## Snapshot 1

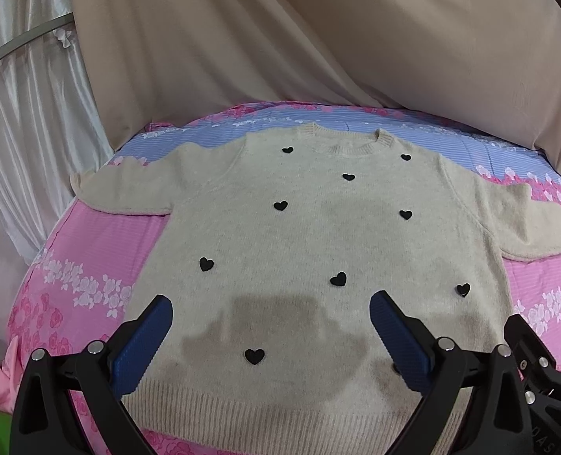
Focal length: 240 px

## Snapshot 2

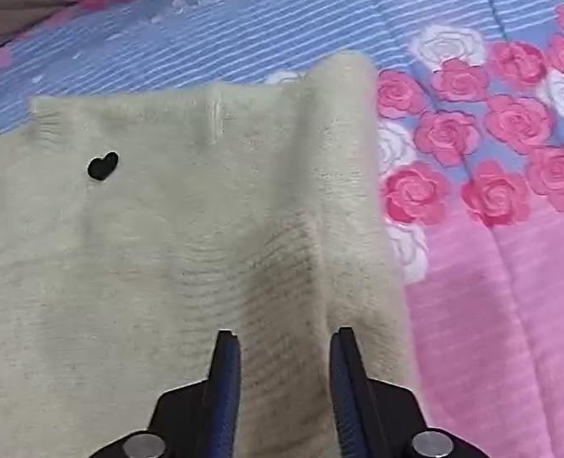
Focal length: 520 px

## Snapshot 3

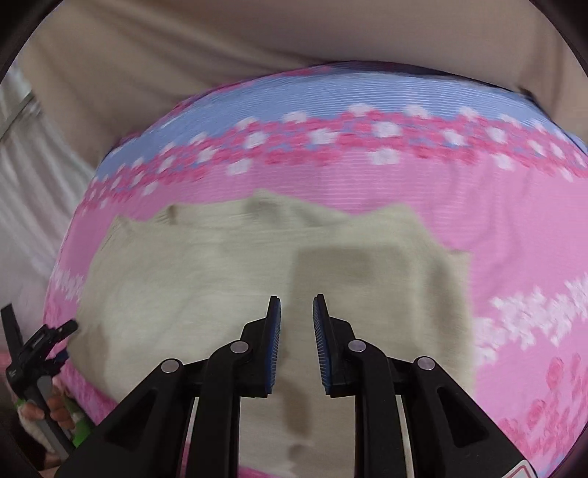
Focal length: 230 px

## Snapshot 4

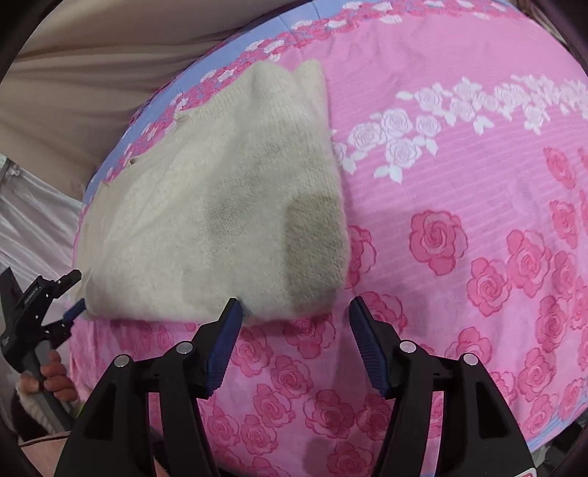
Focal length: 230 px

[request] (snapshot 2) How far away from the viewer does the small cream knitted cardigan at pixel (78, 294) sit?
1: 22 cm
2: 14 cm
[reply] 1
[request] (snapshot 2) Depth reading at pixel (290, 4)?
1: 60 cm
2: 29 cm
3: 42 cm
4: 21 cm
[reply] 2
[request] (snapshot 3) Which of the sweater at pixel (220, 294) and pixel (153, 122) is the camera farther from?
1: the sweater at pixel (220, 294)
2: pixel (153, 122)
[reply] 2
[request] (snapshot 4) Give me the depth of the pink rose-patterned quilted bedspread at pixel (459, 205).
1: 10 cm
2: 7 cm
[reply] 1
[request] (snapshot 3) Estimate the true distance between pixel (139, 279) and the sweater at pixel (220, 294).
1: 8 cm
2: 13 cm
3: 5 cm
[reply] 2
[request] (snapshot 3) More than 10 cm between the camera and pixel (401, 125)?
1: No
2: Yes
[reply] 2
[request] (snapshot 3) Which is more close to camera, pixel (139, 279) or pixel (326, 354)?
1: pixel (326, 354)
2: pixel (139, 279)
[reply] 1
